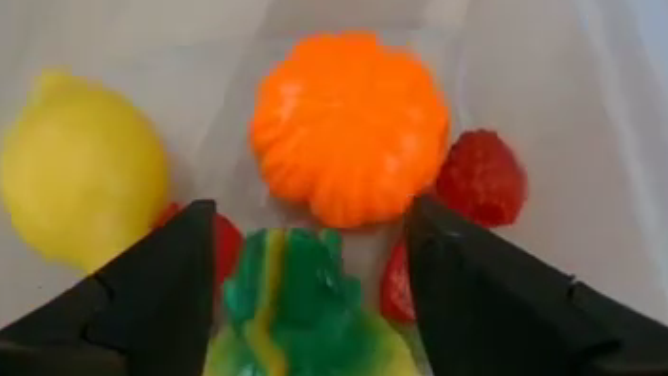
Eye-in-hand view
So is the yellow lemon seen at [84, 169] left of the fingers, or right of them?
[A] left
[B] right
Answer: A
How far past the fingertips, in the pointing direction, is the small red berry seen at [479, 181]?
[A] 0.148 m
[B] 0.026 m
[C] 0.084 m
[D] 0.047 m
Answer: D
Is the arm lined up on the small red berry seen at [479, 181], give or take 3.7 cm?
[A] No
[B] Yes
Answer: A
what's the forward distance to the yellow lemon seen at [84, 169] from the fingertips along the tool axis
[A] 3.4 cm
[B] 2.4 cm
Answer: A
